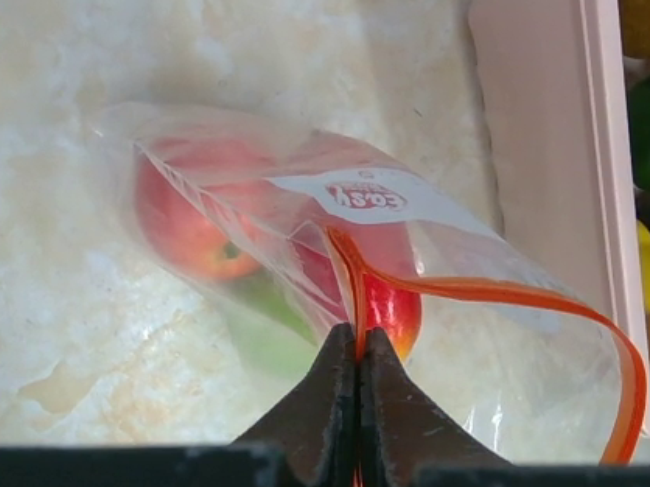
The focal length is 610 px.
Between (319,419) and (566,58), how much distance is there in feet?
0.880

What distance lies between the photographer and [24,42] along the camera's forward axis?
1.052ft

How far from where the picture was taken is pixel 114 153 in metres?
0.343

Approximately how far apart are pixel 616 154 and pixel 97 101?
0.269 m

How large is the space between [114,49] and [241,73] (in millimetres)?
70

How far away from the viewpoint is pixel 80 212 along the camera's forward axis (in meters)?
0.344

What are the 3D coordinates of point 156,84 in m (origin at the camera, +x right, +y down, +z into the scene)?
(-0.093, -0.088, 0.345)

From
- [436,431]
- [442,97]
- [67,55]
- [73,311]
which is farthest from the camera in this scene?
[442,97]

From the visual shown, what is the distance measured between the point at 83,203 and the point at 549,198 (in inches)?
10.53

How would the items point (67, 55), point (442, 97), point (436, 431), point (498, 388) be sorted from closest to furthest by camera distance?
1. point (436, 431)
2. point (67, 55)
3. point (442, 97)
4. point (498, 388)

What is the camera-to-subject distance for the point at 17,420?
1.158 ft

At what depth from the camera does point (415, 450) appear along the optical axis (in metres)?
0.077

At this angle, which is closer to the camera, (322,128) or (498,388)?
(322,128)

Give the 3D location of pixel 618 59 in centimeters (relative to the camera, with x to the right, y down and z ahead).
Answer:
(13.3, -8.3, 27.1)

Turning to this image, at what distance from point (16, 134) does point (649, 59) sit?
0.434 m

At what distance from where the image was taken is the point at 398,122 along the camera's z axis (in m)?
0.398

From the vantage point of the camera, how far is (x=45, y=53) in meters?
0.325

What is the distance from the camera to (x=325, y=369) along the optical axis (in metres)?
0.113

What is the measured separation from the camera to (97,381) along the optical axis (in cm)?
36.4

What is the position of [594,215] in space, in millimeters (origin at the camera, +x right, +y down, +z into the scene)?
(140, -15, 307)

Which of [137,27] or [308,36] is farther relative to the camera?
[308,36]

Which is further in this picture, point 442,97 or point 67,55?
point 442,97

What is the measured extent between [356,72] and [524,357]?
0.842 feet
